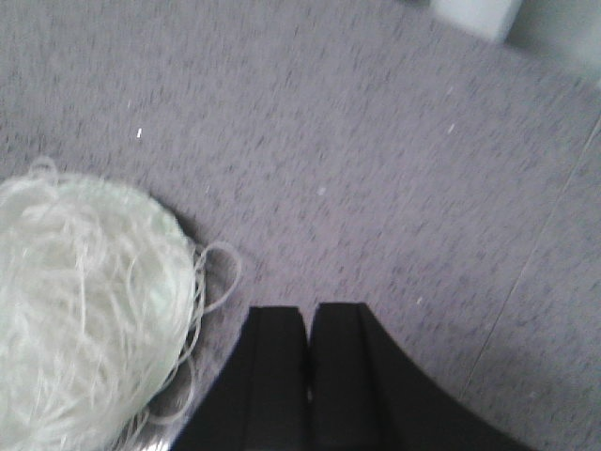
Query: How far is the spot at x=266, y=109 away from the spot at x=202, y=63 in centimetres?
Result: About 7.7 cm
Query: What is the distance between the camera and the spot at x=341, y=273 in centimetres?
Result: About 34.0 cm
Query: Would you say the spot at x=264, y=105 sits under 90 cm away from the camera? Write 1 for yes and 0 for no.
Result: 1
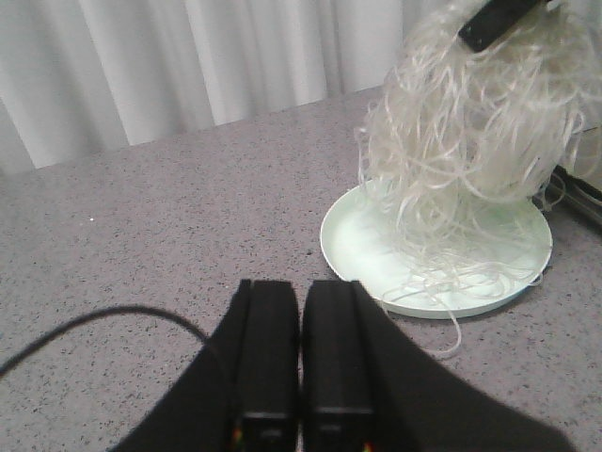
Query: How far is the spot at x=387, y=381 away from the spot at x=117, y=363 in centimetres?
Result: About 33.0 cm
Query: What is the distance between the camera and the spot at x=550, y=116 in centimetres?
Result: About 28.6 cm
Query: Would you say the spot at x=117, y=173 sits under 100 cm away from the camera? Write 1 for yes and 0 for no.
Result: 1
